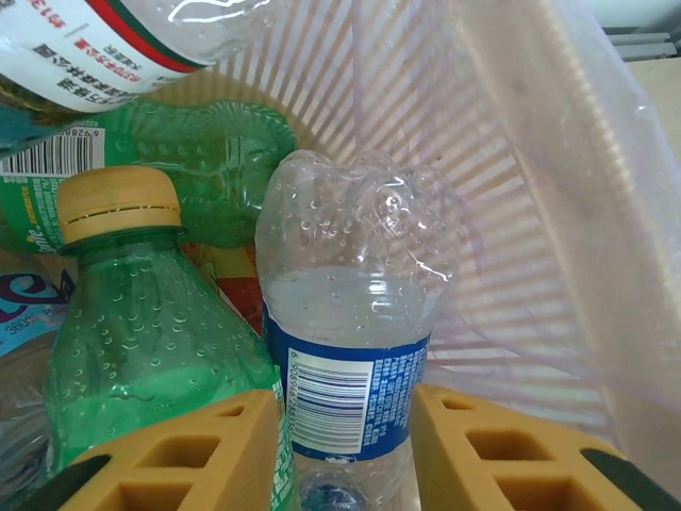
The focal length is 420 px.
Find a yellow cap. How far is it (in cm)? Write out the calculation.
Pixel: (112, 199)
Endpoints: (111, 168), (121, 229)
Size in pixels = sqrt((121 - 111)^2 + (229 - 168)^2) = 62 px
True size: about 1.5 cm
Depth = focal length * true size / size in pixels = 420 * 1.5 / 62 = 10.2 cm
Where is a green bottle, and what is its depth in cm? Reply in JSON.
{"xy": [152, 348], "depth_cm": 9.2}
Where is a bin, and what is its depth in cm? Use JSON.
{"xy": [509, 95], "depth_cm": 8.8}
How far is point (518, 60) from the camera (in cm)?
8.6
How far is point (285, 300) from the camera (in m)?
0.107
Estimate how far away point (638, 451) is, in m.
0.083
